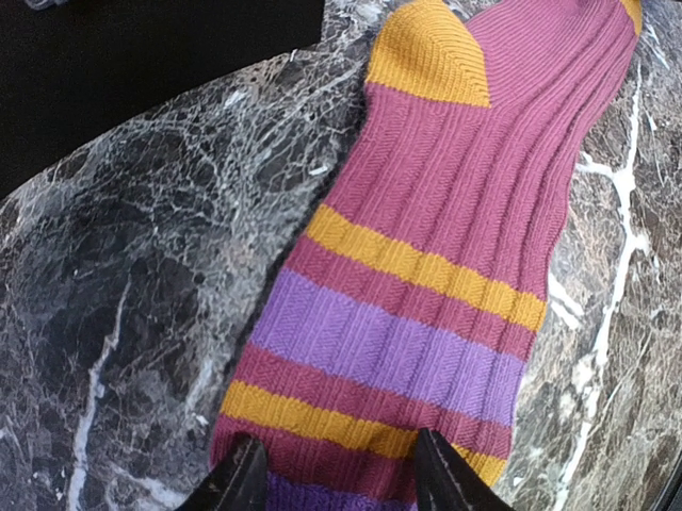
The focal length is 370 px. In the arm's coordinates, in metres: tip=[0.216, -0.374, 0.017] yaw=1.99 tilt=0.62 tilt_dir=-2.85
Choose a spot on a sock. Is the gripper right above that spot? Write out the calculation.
Sock: pixel (399, 325)
Where the gripper would land: (339, 445)
Offset right in the image ≈ 0.017 m
Offset up in the image ≈ 0.034 m
Image right, in the arm's axes = (cos(yaw), sin(yaw)) = (cos(1.99), sin(1.99)) = (-0.407, 0.913)
Image up, in the arm's axes = (-sin(yaw), cos(yaw)) = (-0.913, -0.407)
Move = offset right · image right + offset up · image up = 0.017 · (-0.407, 0.913) + 0.034 · (-0.913, -0.407) = (-0.038, 0.002) m
Goal = tip + move = (0.216, -0.374) + (-0.038, 0.002) = (0.178, -0.372) m
Distance to move = √((-0.038)² + 0.002²) = 0.038 m
Lined up (within 0.02 m)? 0.038 ≥ 0.02, so no
